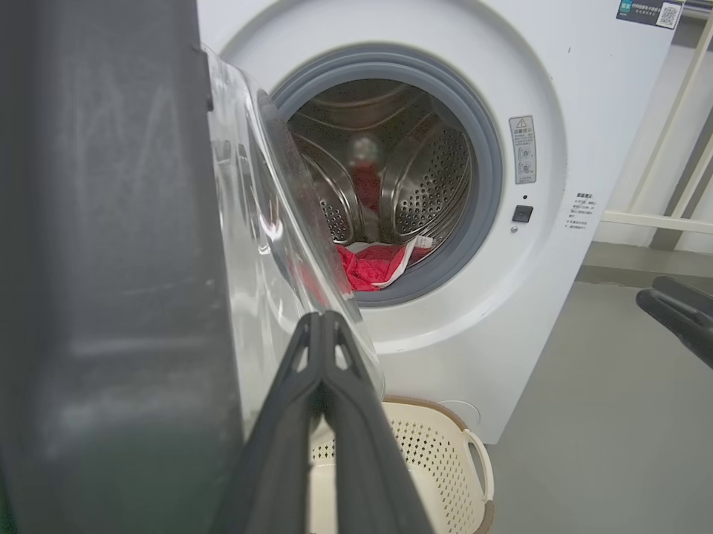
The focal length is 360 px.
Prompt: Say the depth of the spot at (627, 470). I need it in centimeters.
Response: Roughly 69.1cm from the viewpoint.

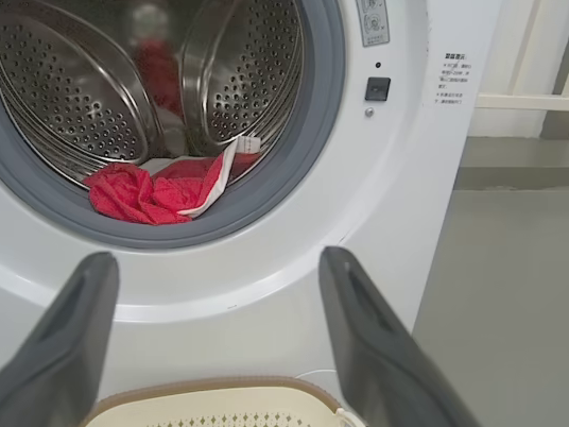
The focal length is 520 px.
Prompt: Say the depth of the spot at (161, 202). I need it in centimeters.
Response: Roughly 52.8cm from the viewpoint.

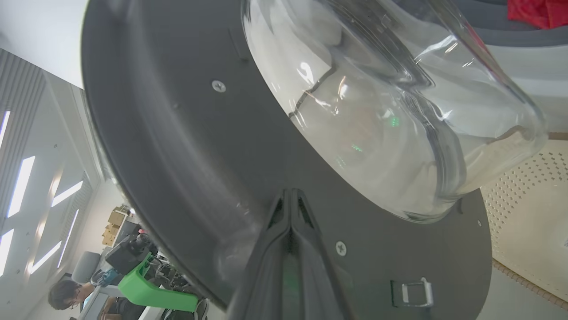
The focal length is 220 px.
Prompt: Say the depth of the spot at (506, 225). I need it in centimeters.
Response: Roughly 47.3cm from the viewpoint.

